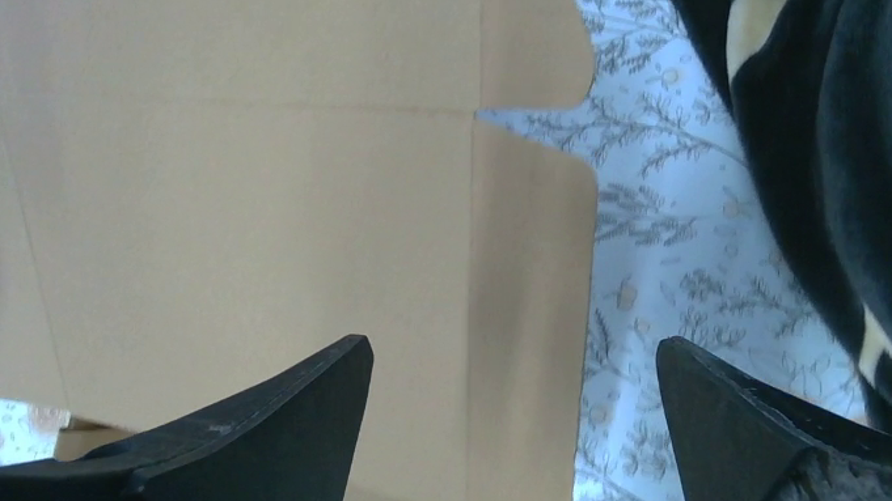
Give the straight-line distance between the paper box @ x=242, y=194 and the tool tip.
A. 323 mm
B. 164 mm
B.

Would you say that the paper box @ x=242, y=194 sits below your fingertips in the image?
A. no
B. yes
A.

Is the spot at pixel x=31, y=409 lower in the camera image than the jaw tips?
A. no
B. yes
B.

